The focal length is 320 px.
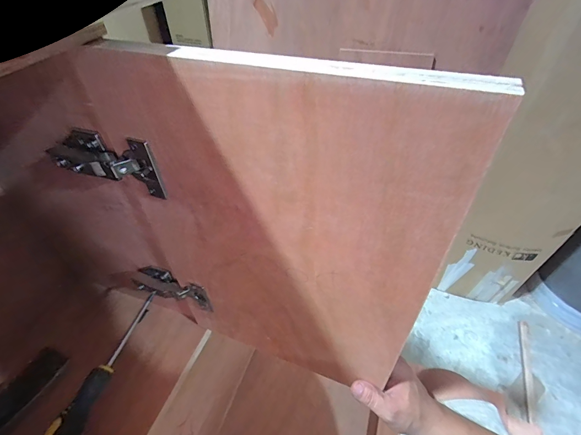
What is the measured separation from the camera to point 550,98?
31.04 inches

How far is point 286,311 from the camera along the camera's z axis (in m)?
0.359

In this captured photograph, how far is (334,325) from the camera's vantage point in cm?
34.0

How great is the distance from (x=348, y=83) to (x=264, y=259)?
0.614 feet

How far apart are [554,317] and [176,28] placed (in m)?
2.237

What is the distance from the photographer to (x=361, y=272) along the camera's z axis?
10.22 inches

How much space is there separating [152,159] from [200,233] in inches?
3.38

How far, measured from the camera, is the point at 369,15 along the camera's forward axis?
38.70 inches

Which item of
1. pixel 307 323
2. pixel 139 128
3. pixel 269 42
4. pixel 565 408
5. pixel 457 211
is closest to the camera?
pixel 457 211

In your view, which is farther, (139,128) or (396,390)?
(396,390)

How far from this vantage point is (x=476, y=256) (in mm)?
977

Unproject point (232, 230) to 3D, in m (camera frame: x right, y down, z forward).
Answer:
(-0.053, 0.012, 0.293)

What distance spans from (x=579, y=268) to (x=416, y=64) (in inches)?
31.64

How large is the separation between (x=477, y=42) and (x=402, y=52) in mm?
203

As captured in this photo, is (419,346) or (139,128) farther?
(419,346)

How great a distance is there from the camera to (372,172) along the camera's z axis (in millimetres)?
193

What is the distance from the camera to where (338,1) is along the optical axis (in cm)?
99.4

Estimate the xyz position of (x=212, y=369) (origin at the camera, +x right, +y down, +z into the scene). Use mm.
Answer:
(-161, 314, 656)

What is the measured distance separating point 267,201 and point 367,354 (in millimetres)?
219

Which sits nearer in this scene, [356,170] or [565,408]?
[356,170]

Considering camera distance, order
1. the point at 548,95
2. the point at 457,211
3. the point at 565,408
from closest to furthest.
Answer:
the point at 457,211, the point at 548,95, the point at 565,408

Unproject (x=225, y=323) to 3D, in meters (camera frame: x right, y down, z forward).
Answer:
(-0.092, 0.150, 0.449)

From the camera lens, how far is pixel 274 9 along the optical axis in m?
1.118
